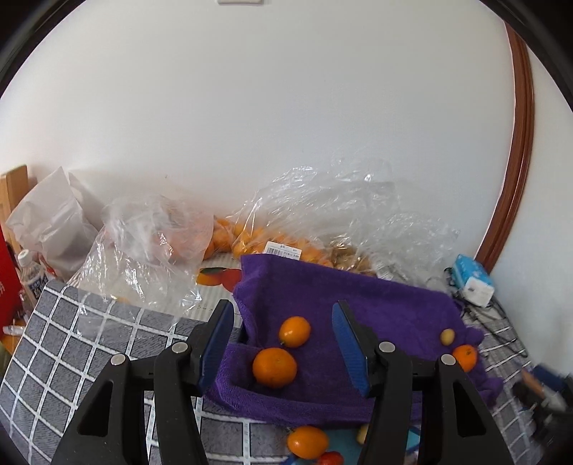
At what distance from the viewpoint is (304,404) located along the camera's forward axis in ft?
0.456

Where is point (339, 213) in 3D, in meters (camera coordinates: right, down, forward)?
(0.100, -0.063, 0.380)

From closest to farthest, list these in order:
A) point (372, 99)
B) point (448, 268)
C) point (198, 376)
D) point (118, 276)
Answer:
point (198, 376) → point (118, 276) → point (372, 99) → point (448, 268)

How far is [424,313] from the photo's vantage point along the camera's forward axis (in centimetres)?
30.0

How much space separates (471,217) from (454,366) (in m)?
0.609

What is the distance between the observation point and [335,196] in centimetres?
36.8

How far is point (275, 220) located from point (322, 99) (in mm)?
240

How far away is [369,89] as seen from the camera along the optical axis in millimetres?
310

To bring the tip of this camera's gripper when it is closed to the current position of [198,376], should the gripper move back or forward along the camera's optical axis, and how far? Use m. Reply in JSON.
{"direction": "back", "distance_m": 0.069}

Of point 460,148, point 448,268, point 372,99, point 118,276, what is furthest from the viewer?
point 448,268

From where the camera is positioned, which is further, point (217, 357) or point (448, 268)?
point (448, 268)

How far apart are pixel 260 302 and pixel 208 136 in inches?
12.04

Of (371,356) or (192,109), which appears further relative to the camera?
(192,109)

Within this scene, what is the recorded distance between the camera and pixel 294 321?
22.1 centimetres

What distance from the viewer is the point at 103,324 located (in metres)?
0.173

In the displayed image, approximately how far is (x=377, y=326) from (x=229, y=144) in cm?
38.2

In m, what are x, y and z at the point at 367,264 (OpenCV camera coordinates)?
(0.138, 0.026, 0.344)

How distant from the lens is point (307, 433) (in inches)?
4.92

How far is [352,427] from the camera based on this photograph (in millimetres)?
144

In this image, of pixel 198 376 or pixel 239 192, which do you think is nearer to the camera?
pixel 198 376

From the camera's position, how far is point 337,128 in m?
0.350

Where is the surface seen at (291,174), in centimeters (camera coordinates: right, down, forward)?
(1.4, -11.8, 33.8)

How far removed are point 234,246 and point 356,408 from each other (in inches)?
11.27

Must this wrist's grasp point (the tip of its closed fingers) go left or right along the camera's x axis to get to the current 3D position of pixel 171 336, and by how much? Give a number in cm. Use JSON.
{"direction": "left", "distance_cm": 11.7}

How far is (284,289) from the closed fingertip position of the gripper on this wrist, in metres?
0.162

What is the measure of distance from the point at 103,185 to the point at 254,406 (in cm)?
52.8

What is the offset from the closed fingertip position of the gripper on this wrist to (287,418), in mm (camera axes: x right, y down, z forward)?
(4, 104, 10)
